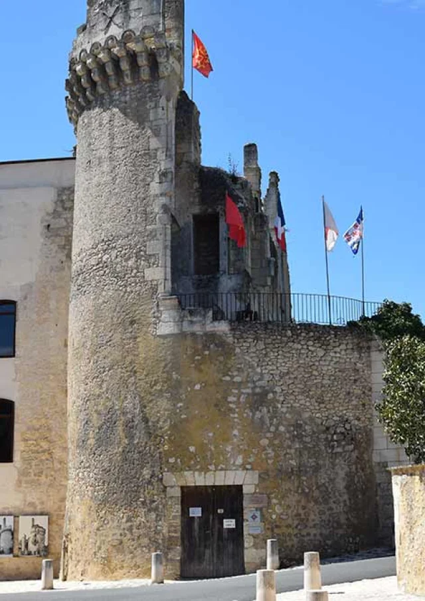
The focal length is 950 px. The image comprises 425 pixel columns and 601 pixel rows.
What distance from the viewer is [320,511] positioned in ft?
68.3

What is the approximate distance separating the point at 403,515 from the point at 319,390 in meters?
6.53

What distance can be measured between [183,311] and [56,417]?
557cm

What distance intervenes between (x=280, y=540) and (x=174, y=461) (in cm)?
285

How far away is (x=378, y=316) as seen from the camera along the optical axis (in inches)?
891

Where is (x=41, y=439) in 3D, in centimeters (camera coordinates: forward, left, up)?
(2486, 449, -366)

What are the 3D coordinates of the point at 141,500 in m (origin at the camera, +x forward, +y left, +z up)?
(20.88, 1.56, -4.41)

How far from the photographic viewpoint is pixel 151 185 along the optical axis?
22500mm

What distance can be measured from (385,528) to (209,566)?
422 cm

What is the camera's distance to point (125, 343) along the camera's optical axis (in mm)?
21766

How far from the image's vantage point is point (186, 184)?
2523 cm

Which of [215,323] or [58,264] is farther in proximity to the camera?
[58,264]

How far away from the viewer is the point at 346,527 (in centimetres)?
2094

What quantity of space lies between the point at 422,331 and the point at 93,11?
1154cm

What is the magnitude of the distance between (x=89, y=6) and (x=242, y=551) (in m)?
14.1

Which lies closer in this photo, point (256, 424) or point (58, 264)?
point (256, 424)

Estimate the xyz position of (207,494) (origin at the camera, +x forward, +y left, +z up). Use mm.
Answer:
(20812, 110, -4266)

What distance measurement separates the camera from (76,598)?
54.8 feet

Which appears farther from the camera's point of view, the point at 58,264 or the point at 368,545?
the point at 58,264

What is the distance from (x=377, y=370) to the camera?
22.1 metres

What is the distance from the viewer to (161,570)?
1934 centimetres
